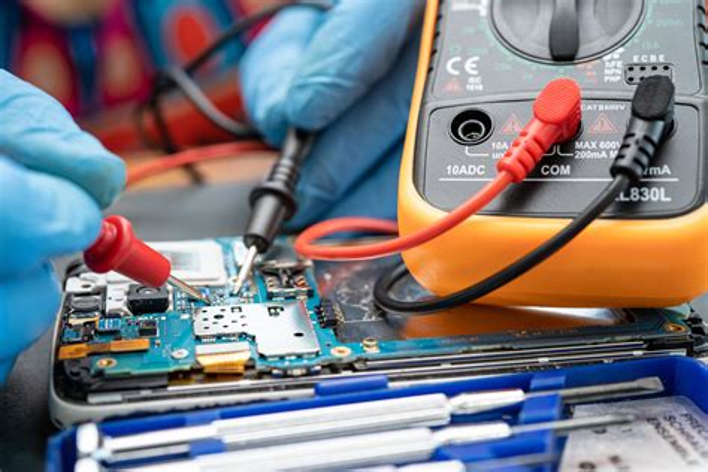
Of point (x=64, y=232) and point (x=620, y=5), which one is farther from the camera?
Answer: point (x=620, y=5)
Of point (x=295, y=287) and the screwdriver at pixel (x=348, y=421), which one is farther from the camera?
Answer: point (x=295, y=287)
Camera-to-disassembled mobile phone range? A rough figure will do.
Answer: around 282 millimetres
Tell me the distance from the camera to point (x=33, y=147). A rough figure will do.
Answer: around 266 millimetres
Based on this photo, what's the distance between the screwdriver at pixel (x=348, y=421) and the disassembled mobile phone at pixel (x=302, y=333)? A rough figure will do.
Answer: around 31 millimetres
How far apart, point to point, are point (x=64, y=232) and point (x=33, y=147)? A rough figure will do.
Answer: around 24 millimetres
